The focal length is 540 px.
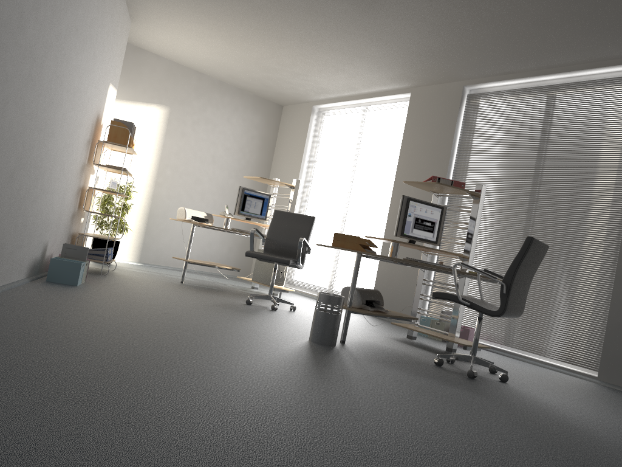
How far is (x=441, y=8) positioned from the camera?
4774 millimetres

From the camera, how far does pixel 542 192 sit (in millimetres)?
5495

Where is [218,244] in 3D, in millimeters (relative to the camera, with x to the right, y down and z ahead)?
(-1471, 170, 8608)

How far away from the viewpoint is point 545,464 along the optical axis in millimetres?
2150

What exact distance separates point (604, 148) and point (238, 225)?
547cm

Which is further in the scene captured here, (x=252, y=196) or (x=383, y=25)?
(x=252, y=196)

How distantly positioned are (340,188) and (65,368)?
6103 mm

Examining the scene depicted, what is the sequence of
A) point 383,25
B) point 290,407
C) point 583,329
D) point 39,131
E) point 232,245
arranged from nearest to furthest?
point 290,407 → point 39,131 → point 583,329 → point 383,25 → point 232,245

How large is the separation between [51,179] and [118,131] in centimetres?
160

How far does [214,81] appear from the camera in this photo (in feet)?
27.2

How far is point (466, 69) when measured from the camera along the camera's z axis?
19.8 feet

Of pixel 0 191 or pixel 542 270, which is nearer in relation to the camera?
pixel 0 191

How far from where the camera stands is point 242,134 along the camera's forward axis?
8.68m

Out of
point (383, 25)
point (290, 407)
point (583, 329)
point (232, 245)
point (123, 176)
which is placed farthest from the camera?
point (232, 245)

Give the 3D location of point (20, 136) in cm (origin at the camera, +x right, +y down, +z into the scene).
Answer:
(-185, -62, 344)

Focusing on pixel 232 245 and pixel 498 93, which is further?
pixel 232 245

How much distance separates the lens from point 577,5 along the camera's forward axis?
430 cm

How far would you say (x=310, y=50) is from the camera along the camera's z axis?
251 inches

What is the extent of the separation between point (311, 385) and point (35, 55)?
266 cm

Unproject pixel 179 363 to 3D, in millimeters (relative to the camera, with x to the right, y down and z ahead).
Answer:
(-641, 632, 2625)

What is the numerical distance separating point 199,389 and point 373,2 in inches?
156

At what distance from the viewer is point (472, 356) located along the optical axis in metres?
4.02

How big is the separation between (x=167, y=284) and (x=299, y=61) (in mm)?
3205
